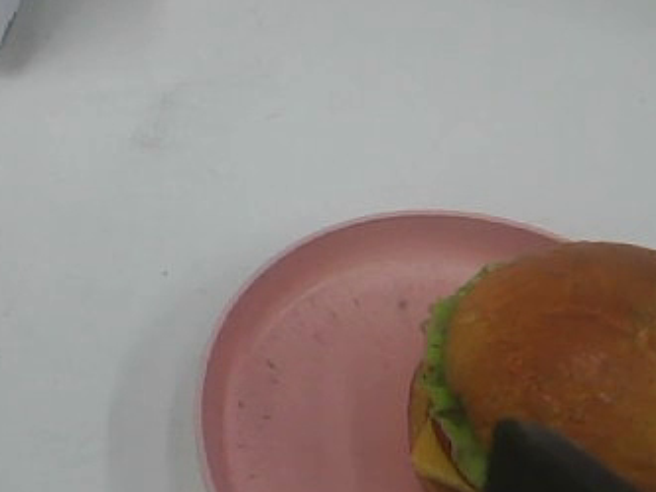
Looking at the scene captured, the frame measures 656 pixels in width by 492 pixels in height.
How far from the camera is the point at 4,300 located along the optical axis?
0.425m

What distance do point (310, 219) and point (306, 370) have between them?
0.091 m

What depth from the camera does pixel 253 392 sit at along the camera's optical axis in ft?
1.316

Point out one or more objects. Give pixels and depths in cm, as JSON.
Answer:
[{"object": "burger", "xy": [613, 370], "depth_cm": 31.0}, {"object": "pink plate", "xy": [306, 418], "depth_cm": 39.8}]

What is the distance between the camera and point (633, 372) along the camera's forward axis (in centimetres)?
30.8

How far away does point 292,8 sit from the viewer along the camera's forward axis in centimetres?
58.2

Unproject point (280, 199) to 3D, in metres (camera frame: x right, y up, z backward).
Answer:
(-0.023, 0.023, -0.481)

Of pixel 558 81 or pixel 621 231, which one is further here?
pixel 558 81

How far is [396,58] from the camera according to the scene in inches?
22.13

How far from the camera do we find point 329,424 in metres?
0.398

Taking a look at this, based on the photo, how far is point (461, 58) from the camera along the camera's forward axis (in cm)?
56.8

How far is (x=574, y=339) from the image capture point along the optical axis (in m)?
0.319

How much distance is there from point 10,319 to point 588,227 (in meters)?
0.275

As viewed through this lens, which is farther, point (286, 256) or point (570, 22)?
point (570, 22)

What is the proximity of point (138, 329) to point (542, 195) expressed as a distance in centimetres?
21.3

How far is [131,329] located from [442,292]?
0.454 ft

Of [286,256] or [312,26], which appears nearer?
[286,256]

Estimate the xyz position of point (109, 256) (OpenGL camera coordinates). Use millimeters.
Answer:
(-101, -5, -446)
